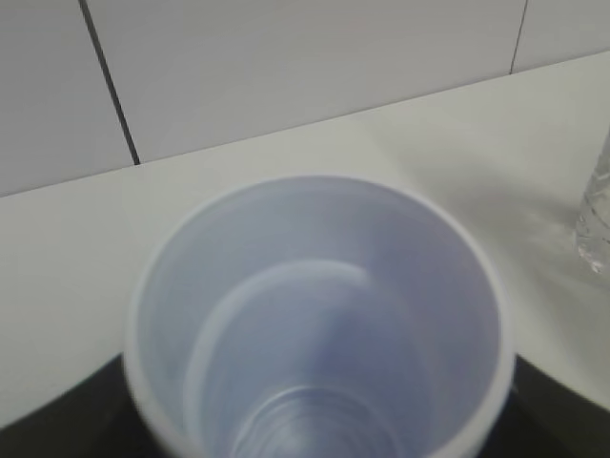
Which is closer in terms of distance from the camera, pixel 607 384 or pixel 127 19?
pixel 607 384

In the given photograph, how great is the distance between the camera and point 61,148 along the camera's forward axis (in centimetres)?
38.2

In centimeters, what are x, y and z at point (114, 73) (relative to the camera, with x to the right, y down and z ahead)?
(-14.6, -10.7, 36.4)

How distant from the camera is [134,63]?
1.195 ft

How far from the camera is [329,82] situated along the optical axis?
0.433 m

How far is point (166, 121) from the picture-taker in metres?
0.400

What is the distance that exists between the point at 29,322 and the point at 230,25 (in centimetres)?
25.5

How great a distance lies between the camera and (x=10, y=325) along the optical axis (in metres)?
0.286

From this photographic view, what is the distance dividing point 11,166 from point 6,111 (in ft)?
0.154

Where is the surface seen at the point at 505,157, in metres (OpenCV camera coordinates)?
(0.165, -0.046, 0.389)

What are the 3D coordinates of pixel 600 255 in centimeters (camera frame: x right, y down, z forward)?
(18.4, 2.6, 29.5)

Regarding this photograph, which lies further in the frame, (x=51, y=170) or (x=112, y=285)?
(x=51, y=170)

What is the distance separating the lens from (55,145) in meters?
0.379

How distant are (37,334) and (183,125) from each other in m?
0.202

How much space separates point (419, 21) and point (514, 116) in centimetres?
12.3

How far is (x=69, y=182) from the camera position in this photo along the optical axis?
1.307 ft

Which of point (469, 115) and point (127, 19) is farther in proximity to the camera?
point (469, 115)

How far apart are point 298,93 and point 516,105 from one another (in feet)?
0.687

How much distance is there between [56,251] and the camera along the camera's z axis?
1.099ft

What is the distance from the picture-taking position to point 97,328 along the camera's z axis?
281mm

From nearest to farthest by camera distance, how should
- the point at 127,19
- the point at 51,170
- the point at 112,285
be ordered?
the point at 112,285 < the point at 127,19 < the point at 51,170

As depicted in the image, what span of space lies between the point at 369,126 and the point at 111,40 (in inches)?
8.94

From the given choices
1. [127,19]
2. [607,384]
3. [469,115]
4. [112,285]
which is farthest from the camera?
[469,115]
